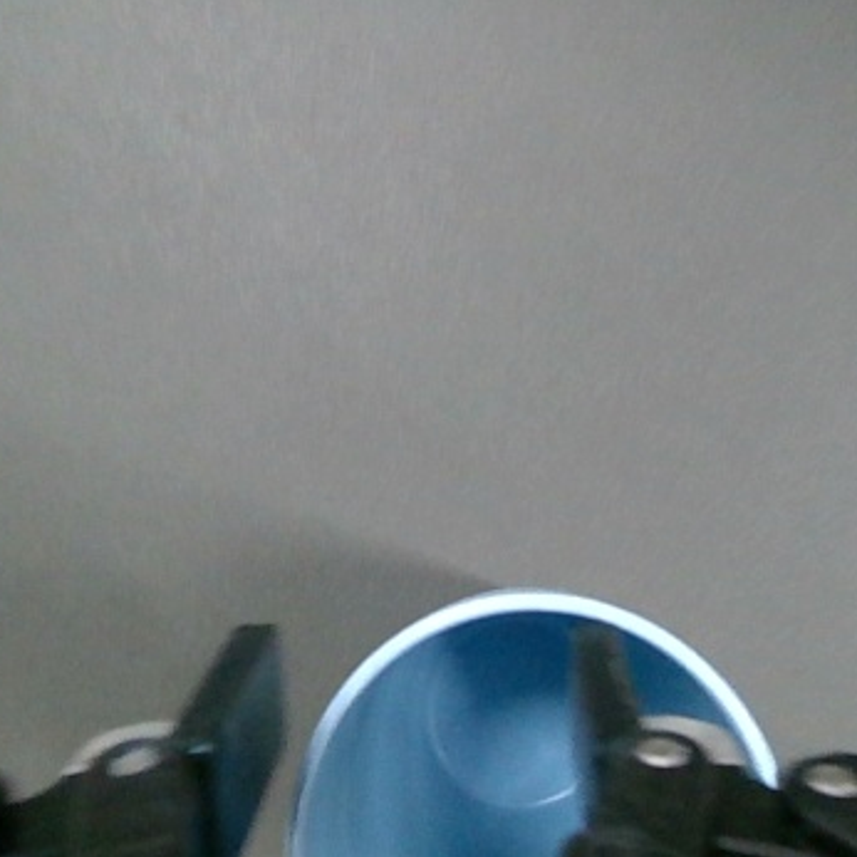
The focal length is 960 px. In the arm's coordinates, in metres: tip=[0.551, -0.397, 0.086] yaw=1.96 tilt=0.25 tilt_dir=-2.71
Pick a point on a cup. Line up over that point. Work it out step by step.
Cup: at (442, 786)
Where the gripper would land: (449, 651)
Gap right in the image ≈ -0.002 m
Gap up in the image ≈ -0.028 m
Image right, in the arm's axes = (cos(yaw), sin(yaw)) = (cos(1.96), sin(1.96)) = (-0.379, 0.925)
Image up, in the arm's axes = (-sin(yaw), cos(yaw)) = (-0.925, -0.379)
Move = gap right · image right + gap up · image up = -0.002 · (-0.379, 0.925) + (-0.028) · (-0.925, -0.379) = (0.027, 0.009) m
Target = tip + move = (0.551, -0.397) + (0.027, 0.009) = (0.578, -0.388) m
Distance to move = √(0.027² + 0.009²) = 0.028 m
Lined up before moving (within 0.02 m)? 0.028 ≥ 0.02, so no
